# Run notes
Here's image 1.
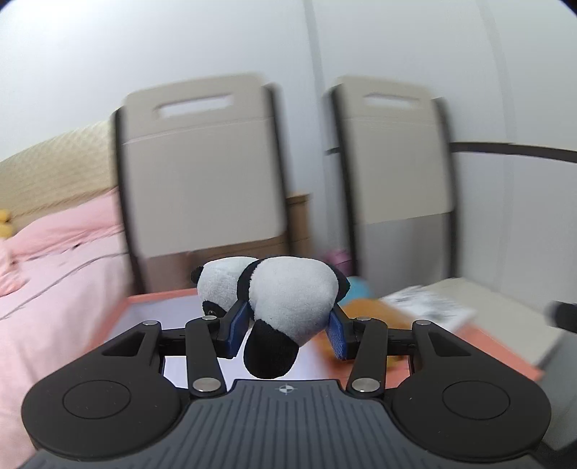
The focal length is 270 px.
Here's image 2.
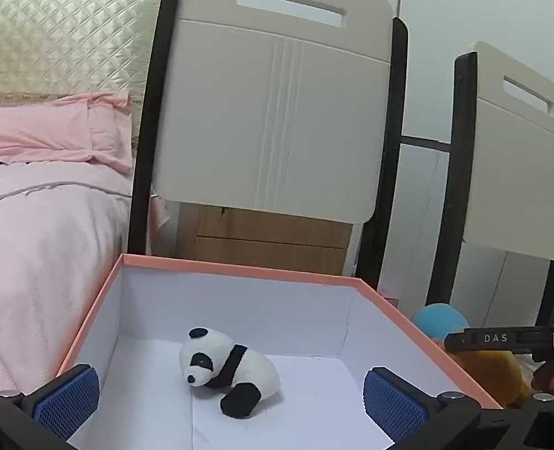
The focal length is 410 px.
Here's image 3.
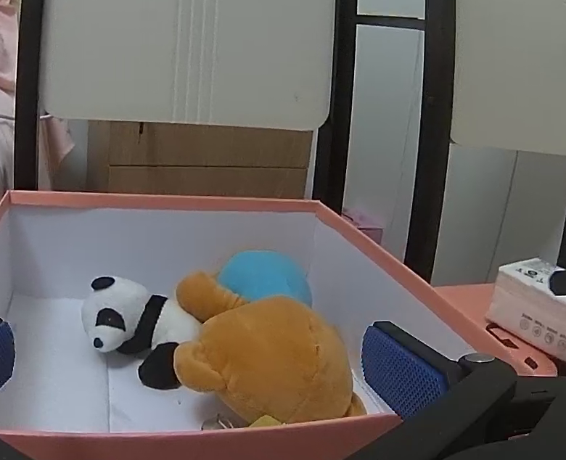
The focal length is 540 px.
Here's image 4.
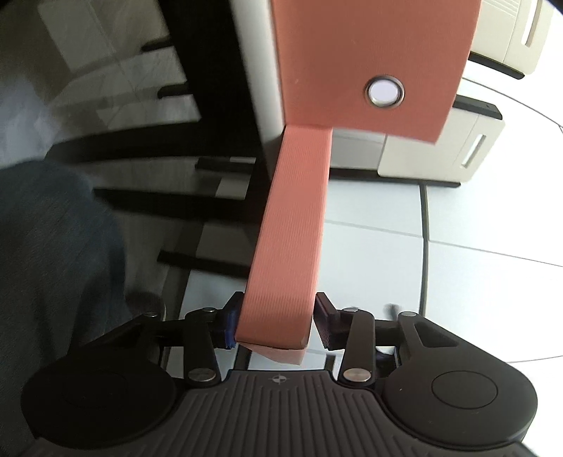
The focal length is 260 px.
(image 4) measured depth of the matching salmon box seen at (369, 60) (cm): 12.6
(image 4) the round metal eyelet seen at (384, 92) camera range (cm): 14.3
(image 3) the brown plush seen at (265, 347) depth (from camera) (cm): 33.8
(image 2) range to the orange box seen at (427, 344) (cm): 35.3
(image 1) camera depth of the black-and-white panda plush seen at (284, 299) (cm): 12.8
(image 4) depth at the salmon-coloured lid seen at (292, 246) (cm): 13.8
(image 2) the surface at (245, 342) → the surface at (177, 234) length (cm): 61.4
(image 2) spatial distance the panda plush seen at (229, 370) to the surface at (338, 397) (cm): 13.2
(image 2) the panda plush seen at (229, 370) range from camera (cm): 38.8
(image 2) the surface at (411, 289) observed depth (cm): 123.5
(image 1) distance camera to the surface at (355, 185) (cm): 52.6
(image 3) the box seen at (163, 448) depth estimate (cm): 19.7
